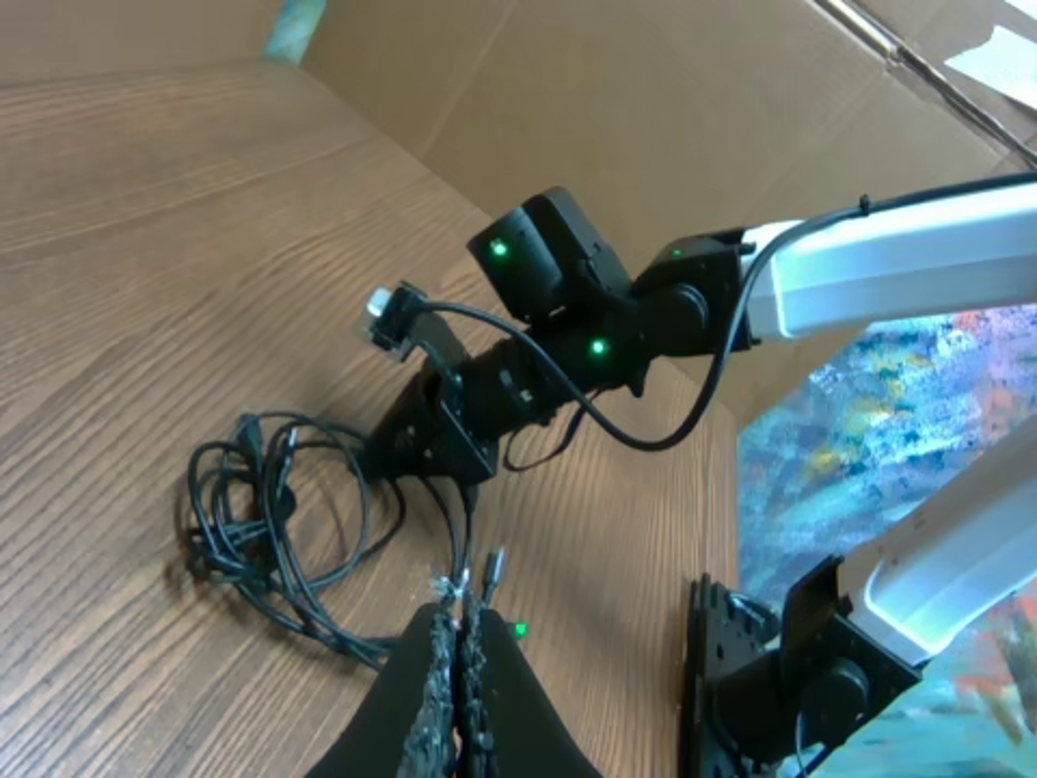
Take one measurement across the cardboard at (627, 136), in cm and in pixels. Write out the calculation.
Actual span ≈ 70.2 cm
Edges: (389, 136), (981, 136)
Apparent span = 981 − 389 = 592 px
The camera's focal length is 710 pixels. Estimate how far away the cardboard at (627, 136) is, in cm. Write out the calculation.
Depth = focal length × actual span ÷ apparent span = 710 × 70.2 ÷ 592 = 84.2 cm
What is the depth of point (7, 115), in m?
0.557
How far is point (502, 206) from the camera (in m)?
0.958
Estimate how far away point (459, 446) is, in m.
0.446
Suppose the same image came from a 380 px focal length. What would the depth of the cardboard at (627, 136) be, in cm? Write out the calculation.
Depth = focal length × actual span ÷ apparent span = 380 × 70.2 ÷ 592 = 45.1 cm
